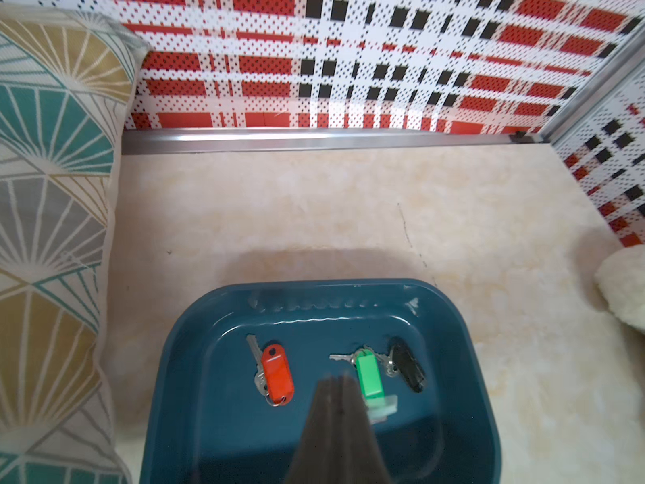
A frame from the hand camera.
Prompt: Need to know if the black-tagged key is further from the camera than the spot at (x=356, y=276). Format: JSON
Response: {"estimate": false}

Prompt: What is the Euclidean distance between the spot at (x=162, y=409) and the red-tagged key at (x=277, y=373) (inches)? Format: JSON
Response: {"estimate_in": 3.7}

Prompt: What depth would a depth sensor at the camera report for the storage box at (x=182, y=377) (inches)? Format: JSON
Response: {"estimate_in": 8.5}

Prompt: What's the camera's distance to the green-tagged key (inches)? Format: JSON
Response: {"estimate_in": 10.4}

